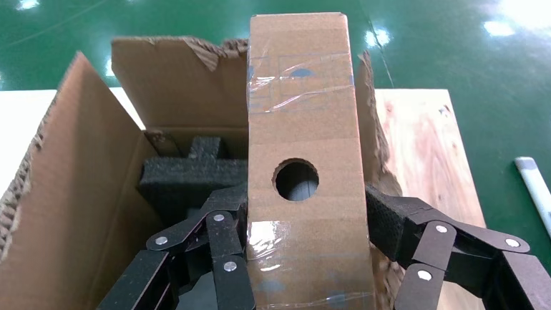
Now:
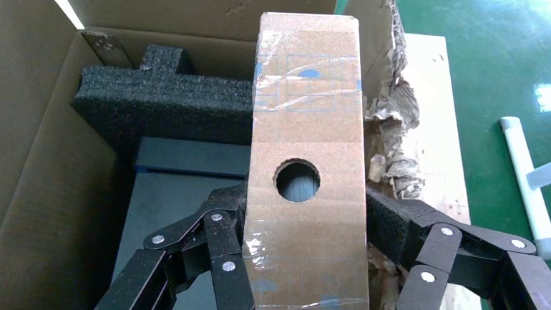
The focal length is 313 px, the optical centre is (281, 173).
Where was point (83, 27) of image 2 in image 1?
[145, 128]
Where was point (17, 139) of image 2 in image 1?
[103, 222]
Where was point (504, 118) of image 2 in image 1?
[518, 159]
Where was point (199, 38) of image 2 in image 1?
[233, 129]
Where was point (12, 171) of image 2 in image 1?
[99, 246]
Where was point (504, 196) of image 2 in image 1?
[531, 237]
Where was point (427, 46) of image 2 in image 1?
[432, 98]
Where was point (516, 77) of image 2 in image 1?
[524, 119]
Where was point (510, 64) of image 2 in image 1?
[516, 107]
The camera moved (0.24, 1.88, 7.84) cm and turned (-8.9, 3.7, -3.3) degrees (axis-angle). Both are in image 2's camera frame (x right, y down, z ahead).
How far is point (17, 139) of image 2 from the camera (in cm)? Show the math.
Match in image 1: (103, 222)
Lens distortion: small
With the camera's turn undone = (103, 222) rotated by (8.9, -3.7, 3.3) degrees = (76, 163)
Disparity in x = 76 - 17 = 59 px
Pixels from centre = 76 - 281 = -205 px
Depth = (focal length · move right - pixels from centre · move ahead) / disparity = (313 · 0.24 - (-205) · 7.84) / 59 = (75.12 - (-1607.2)) / 59 = 1682.32 / 59 = 28.5 cm
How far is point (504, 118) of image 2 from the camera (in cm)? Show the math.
Match in image 1: (518, 159)
Lens distortion: small
With the camera's turn undone = (518, 159) rotated by (8.9, -3.7, 3.3) degrees = (493, 124)
Disparity in x = 493 - 504 = -11 px
Pixels from centre = 493 - 281 = 212 px
Depth = (focal length · move right - pixels from centre · move ahead) / disparity = (313 · 0.24 - 212 · 7.84) / (-11) = (75.12 - 1662.08) / (-11) = -1586.96 / (-11) = 144.3 cm
